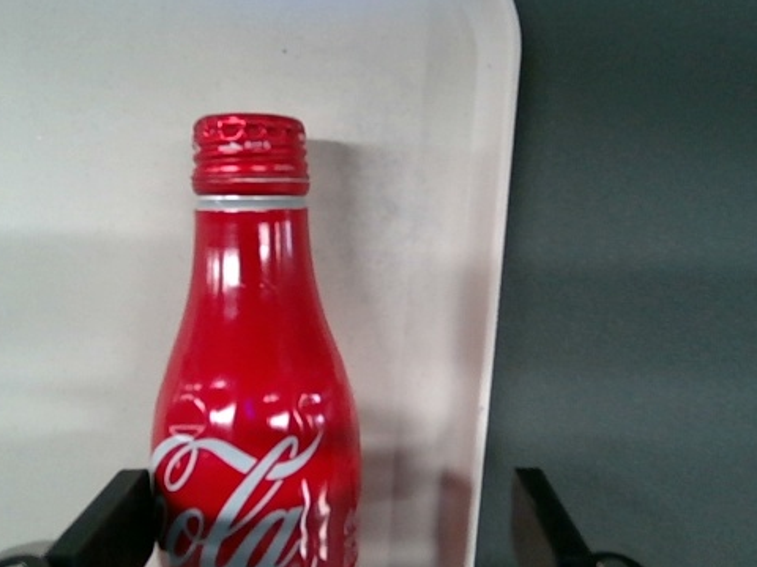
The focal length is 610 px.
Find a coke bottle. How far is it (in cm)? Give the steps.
Location: (254, 427)
Opposite edges: (163, 381), (347, 381)
Apparent span = 347 − 163 = 184 px
Physical span ≈ 4.2 cm
Distance from the camera = focal length × physical span / apparent span = 610 × 4.2 / 184 = 13.9 cm
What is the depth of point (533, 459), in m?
0.19
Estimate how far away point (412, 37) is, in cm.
17.5
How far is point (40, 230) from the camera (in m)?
0.18
